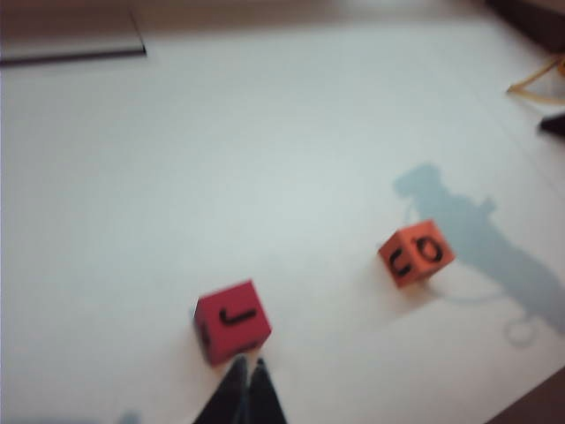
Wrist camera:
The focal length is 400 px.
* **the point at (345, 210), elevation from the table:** 0.0 cm.
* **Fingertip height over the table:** 30.1 cm.
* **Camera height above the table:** 40.1 cm.
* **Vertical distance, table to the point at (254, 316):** 5.2 cm.
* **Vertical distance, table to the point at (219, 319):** 5.2 cm.
